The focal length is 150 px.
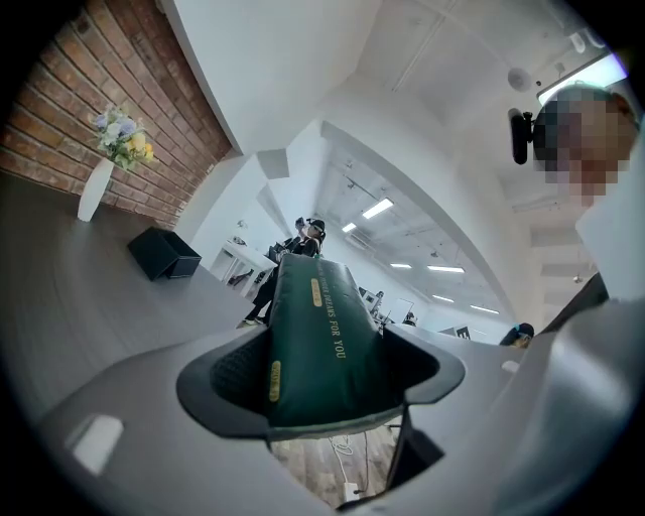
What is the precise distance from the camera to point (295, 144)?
963 mm

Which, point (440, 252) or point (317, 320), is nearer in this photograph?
point (317, 320)

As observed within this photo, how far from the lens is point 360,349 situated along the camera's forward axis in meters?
0.091

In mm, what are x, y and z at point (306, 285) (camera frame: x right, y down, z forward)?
(-14, 25, 121)

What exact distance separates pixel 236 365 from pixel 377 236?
16.341 ft

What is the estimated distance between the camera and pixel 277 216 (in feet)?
8.595

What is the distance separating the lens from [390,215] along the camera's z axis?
340.0 cm

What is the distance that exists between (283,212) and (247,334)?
8.188 ft

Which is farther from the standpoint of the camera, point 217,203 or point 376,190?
point 376,190

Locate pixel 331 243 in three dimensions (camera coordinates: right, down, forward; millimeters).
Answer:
(215, -358, 4758)

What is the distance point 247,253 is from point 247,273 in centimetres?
124.3

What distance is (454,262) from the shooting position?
10.881 feet

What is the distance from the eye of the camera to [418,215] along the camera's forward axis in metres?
2.819

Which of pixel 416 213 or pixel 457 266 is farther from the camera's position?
pixel 457 266

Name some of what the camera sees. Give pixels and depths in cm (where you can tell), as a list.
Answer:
- small black box (161, 251)
- packet (317, 338): 9.3 cm

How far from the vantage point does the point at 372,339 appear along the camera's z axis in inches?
3.85

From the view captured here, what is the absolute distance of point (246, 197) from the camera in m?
1.123

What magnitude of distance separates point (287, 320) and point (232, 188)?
43.82 inches
